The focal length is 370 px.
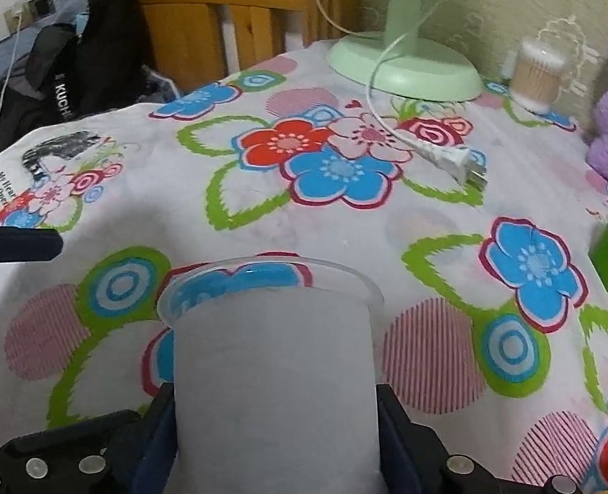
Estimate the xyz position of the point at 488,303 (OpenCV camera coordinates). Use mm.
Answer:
(97, 27, 176)

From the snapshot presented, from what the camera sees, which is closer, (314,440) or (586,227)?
(314,440)

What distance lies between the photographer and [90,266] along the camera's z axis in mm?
190

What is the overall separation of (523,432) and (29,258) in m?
0.253

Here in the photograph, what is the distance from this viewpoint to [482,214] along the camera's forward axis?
221mm

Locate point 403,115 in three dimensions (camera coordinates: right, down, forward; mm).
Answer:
(87, -116, 302)

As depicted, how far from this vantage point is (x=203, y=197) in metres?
0.227

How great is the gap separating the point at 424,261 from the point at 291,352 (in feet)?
0.413

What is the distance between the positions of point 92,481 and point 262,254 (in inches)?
5.77

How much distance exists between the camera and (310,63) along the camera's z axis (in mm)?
376

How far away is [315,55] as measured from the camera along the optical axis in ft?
1.296

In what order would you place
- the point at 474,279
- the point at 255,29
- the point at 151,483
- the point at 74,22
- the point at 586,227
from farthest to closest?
the point at 74,22 → the point at 255,29 → the point at 586,227 → the point at 474,279 → the point at 151,483

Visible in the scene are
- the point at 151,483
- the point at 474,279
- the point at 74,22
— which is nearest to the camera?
the point at 151,483

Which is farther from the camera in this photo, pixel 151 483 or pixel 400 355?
pixel 400 355

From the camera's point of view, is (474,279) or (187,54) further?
(187,54)

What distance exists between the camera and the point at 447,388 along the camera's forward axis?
147mm

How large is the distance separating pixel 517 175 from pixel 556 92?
7.31 inches

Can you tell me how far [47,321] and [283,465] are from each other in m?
0.162

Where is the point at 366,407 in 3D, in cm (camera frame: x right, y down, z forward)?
(1.7, 4.2, 9.1)

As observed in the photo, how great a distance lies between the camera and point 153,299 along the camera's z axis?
0.577 ft

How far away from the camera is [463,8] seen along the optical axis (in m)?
0.359

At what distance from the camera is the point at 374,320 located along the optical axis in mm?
169

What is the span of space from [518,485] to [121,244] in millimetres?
218
